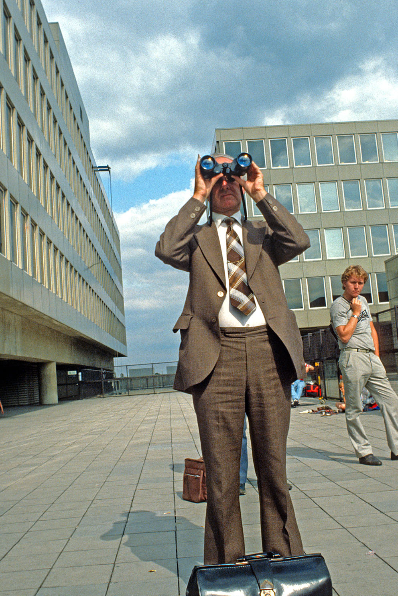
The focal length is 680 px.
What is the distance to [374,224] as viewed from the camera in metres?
48.5

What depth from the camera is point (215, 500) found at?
3042 millimetres

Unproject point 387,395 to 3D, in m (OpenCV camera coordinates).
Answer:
(1.98, 1.02, 7.14)

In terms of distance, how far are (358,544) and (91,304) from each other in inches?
1733

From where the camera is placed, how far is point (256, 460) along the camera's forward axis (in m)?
3.14

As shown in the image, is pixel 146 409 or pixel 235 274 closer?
pixel 235 274

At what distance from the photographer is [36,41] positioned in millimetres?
30274

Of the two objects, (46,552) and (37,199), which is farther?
(37,199)

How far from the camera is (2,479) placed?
27.4ft

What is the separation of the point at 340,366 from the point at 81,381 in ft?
146

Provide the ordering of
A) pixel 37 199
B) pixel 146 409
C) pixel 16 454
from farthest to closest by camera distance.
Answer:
pixel 37 199 → pixel 146 409 → pixel 16 454

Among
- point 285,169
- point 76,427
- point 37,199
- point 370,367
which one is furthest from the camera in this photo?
point 285,169

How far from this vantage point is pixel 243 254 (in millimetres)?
3245

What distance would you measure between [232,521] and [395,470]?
4.10 metres

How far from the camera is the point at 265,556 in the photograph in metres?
2.86

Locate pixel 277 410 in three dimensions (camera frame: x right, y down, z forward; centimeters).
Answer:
(35, 50, 307)

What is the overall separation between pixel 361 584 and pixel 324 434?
7476 mm

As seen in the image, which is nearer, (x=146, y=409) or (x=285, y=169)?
(x=146, y=409)

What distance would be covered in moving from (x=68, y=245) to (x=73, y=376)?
22571 millimetres

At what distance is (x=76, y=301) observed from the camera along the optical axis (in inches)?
1552

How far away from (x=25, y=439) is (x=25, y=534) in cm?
913

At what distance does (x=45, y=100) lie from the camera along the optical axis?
31.8 metres

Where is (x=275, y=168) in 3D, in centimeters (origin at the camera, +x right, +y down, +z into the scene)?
(550, -924, 4817)
